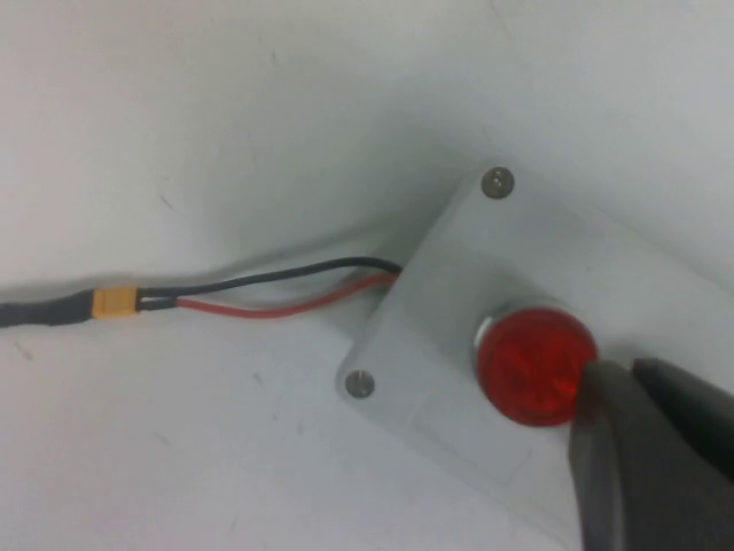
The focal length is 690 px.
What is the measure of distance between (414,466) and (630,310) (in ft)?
0.356

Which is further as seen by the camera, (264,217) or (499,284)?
(264,217)

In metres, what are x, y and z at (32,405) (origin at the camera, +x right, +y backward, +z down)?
(-0.122, -0.262, 0.046)

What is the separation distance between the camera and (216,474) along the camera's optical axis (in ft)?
0.834

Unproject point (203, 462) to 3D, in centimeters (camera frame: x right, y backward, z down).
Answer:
(-5.6, -25.4, 6.5)

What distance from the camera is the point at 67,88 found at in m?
0.246

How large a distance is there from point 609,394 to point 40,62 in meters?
0.229

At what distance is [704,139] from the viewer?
8.64 inches

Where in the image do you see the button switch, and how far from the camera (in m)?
(535, 366), 0.150 m

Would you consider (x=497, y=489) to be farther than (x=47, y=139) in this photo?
No

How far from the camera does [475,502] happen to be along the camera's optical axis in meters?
0.241

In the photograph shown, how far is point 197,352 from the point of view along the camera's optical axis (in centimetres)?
25.0

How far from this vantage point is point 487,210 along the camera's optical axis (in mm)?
163

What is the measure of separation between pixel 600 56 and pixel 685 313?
99mm

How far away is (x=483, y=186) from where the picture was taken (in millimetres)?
163

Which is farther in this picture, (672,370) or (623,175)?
(623,175)

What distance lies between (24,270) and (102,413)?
60 mm

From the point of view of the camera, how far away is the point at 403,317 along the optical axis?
0.557 ft
